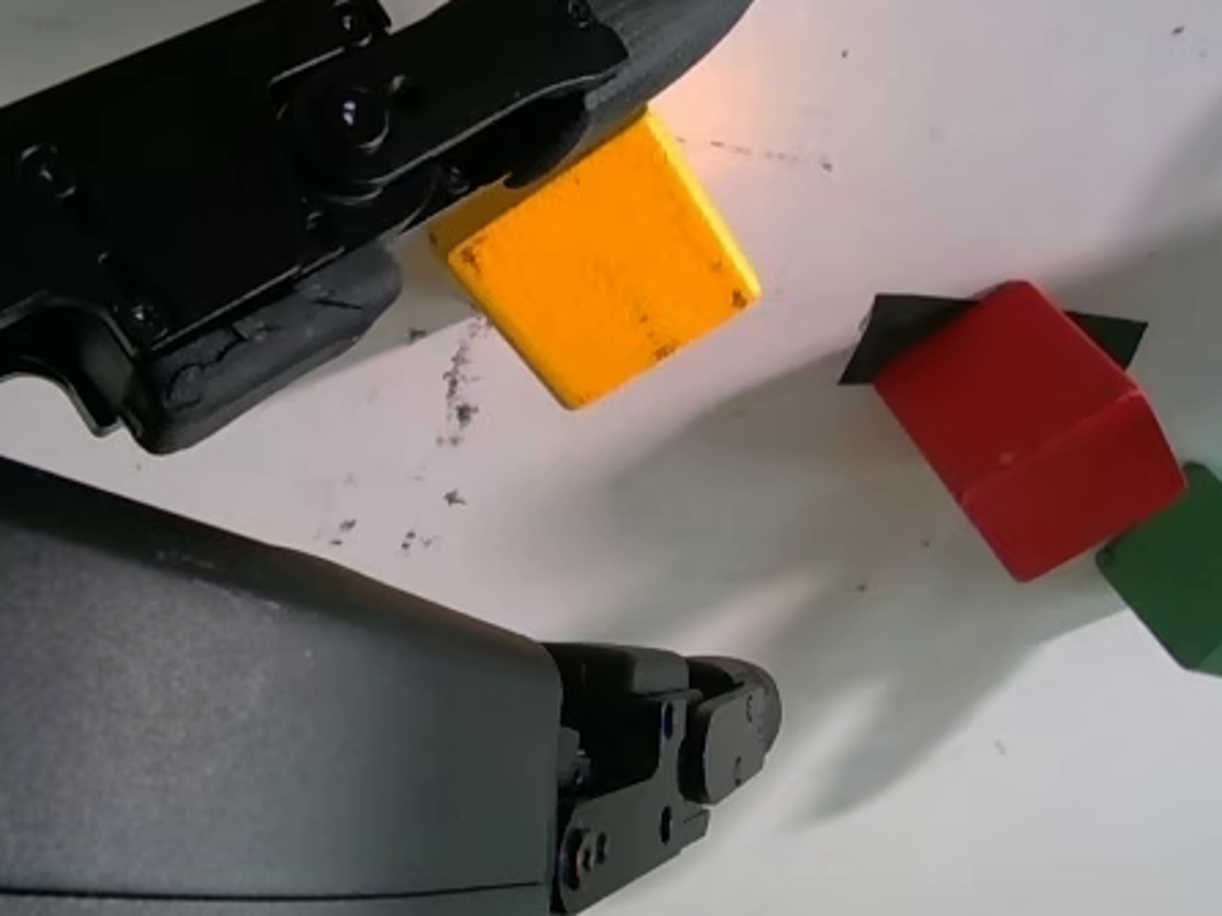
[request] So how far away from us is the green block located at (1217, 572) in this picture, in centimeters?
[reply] 30.7 cm
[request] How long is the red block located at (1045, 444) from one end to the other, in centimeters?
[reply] 6.4 cm
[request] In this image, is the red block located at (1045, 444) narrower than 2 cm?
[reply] No
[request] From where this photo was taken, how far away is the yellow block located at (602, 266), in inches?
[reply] 7.9 in
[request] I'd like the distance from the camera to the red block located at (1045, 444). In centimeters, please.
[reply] 24.2 cm
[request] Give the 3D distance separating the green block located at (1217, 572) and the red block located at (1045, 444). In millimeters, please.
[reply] 115 mm
